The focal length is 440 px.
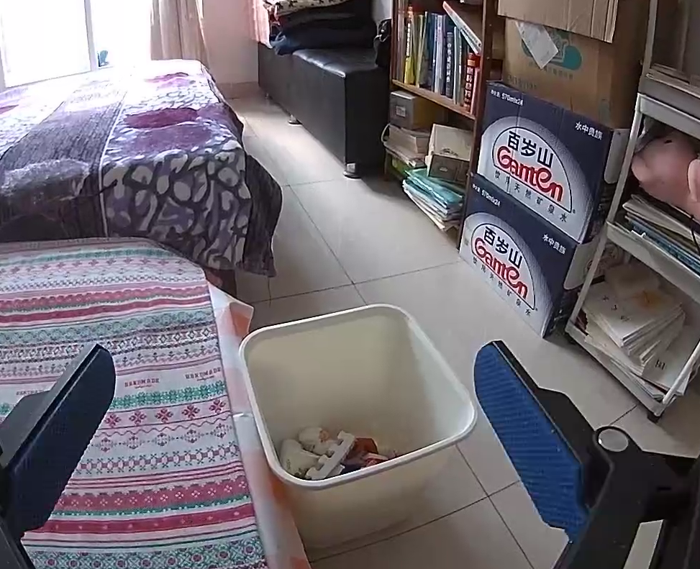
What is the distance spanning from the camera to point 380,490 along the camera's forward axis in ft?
1.434

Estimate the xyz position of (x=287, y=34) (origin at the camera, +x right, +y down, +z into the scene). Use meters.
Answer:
(-0.265, -1.129, 1.776)

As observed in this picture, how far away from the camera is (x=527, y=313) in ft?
3.129

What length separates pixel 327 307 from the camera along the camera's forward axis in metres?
0.991

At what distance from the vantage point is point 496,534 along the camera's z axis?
1.894ft

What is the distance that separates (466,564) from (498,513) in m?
0.102

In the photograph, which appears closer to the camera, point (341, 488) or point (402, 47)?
point (341, 488)

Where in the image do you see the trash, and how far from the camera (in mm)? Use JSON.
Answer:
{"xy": [334, 454], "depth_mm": 602}

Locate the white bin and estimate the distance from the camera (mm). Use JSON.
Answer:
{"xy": [413, 483], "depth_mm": 461}

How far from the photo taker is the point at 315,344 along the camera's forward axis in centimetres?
56.6

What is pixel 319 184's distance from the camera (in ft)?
4.937

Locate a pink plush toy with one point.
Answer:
[693,180]

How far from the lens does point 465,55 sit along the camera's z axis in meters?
0.988

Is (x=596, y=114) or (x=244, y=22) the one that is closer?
(x=596, y=114)

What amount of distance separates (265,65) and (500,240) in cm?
189.5

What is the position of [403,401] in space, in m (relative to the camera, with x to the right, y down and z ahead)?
(0.077, 0.164, 0.607)

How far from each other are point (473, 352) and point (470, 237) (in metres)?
0.336

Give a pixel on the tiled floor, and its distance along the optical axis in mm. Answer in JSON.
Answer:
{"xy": [370, 231], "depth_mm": 1269}

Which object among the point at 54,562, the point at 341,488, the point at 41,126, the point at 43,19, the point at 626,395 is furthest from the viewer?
the point at 43,19

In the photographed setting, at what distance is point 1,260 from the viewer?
584mm

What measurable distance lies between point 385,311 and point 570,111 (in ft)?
1.827
